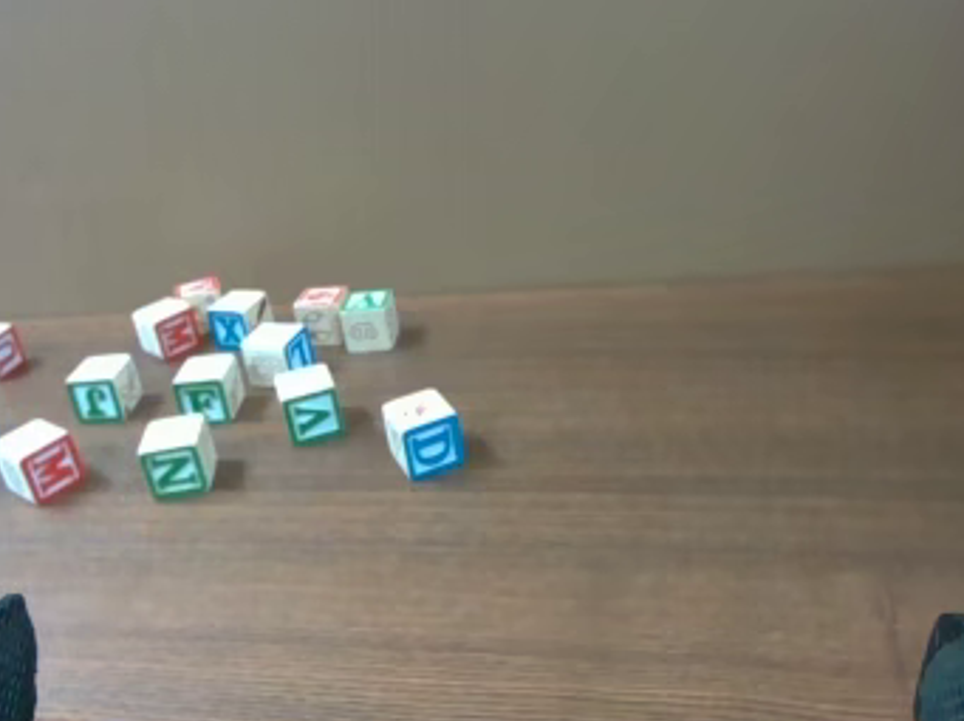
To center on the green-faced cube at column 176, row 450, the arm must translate left.
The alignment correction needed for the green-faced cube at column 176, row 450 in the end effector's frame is 153 mm to the left and 178 mm down.
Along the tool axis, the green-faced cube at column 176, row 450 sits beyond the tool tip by 317 mm.
